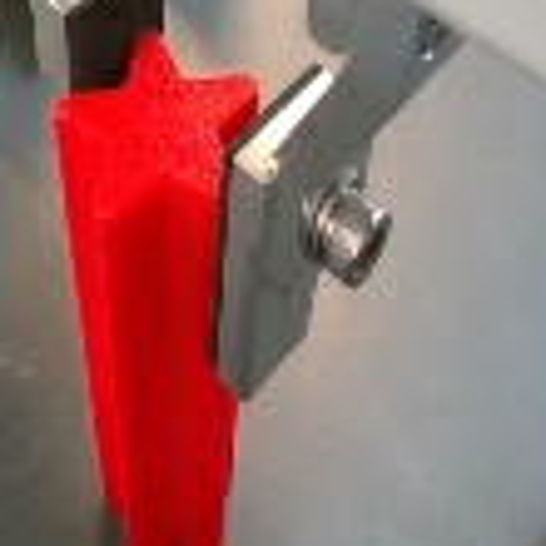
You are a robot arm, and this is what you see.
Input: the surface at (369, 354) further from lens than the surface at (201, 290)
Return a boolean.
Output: true
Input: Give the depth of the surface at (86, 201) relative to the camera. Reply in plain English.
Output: Relative to the camera, the surface at (86, 201) sits at a depth of 140 millimetres.
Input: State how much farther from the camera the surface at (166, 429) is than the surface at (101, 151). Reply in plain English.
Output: The extra depth of the surface at (166, 429) over the surface at (101, 151) is 33 millimetres.
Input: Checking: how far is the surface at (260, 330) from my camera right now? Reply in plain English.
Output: The camera depth at the surface at (260, 330) is 133 millimetres.
